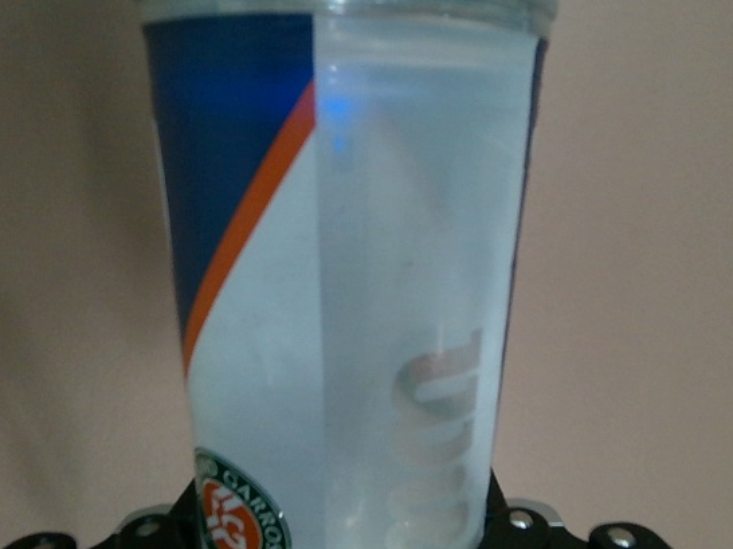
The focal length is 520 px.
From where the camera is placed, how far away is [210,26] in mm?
80

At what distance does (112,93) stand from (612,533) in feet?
0.720

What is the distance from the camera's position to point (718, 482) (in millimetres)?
241

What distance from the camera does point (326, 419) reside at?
9.3 cm

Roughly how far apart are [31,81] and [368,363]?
19.2 cm

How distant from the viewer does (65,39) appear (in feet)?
0.665

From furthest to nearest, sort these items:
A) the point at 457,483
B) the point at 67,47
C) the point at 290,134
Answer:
the point at 67,47 > the point at 457,483 > the point at 290,134

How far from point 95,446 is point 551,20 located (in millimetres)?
253

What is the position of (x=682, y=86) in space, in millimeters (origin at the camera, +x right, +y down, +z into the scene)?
(142, -84, 227)

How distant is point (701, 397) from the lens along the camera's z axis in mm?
238

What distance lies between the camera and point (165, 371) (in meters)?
0.213

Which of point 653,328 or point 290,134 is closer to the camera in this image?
point 290,134

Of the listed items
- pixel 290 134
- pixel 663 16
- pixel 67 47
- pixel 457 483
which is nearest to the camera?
pixel 290 134

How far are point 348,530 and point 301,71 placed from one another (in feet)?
0.272

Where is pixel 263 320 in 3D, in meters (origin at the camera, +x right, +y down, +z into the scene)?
(-0.017, 0.008, 0.089)

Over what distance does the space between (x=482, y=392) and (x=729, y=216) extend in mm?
188

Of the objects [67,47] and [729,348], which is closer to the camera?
[67,47]

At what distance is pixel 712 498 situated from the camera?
242 mm

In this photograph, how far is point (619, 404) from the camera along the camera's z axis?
23.4 centimetres

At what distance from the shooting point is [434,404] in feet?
0.323

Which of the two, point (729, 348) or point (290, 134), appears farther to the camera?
point (729, 348)

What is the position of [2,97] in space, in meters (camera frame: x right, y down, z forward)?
(-0.139, -0.068, 0.202)

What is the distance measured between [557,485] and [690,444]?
2.67 inches
